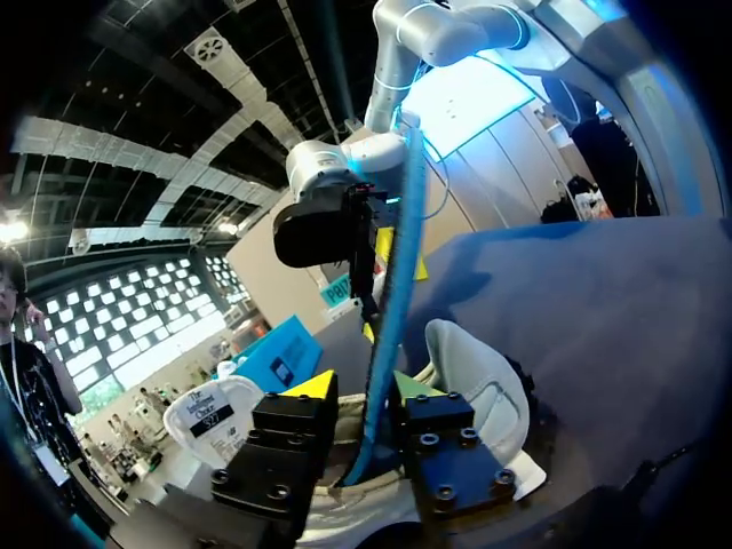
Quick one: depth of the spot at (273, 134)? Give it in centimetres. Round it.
approximately 502 cm

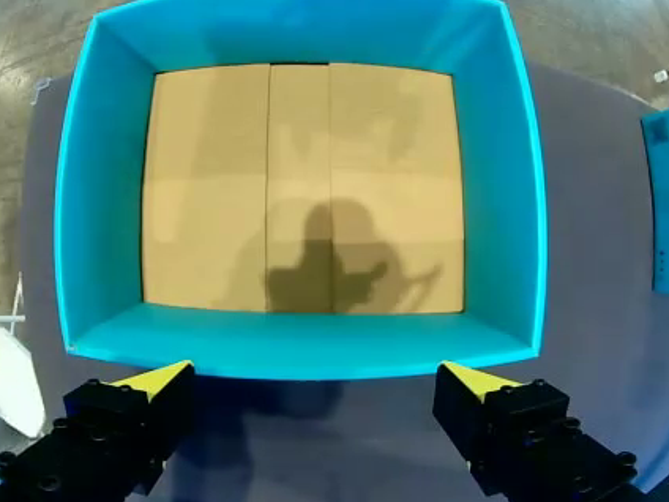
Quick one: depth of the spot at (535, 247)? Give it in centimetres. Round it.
approximately 22 cm

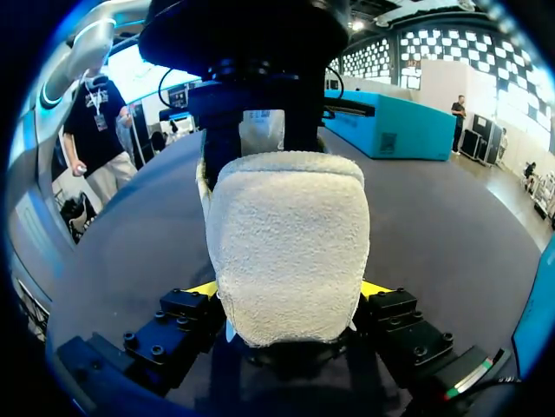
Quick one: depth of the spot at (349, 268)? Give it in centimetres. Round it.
approximately 7 cm

